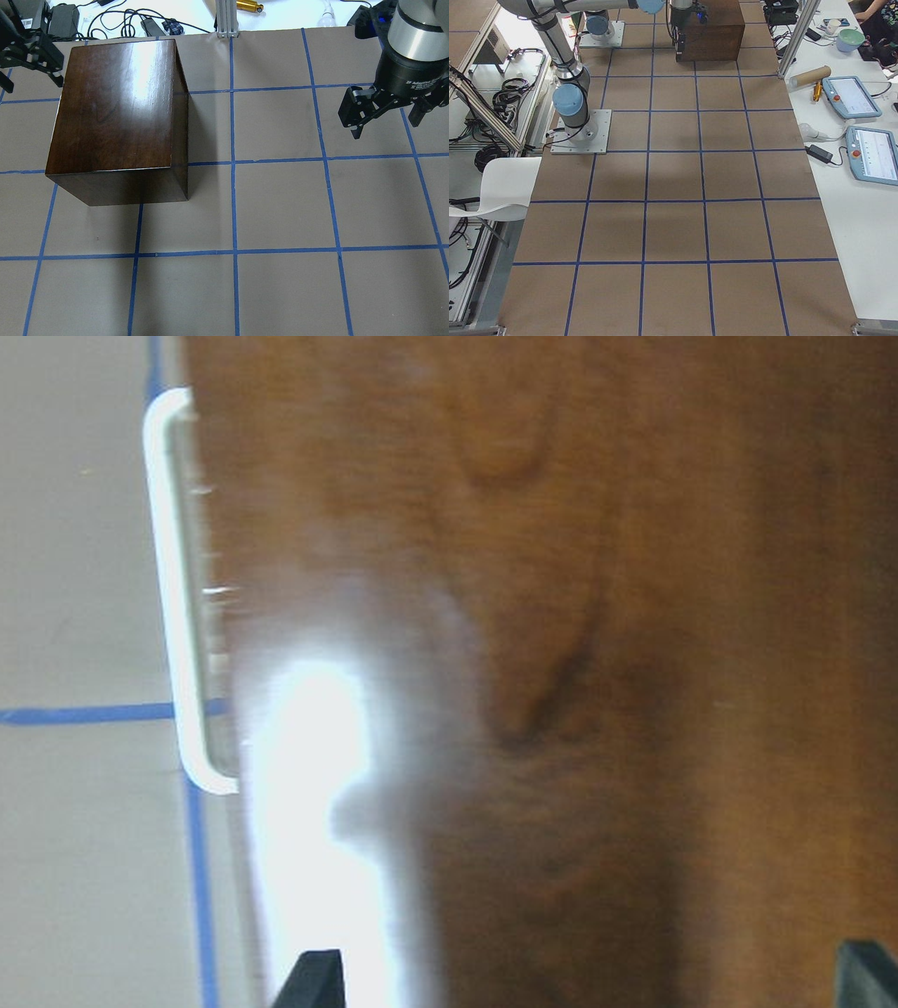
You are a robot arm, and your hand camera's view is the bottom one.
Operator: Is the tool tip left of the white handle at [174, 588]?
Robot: no
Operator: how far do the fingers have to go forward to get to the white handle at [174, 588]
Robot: roughly 180mm
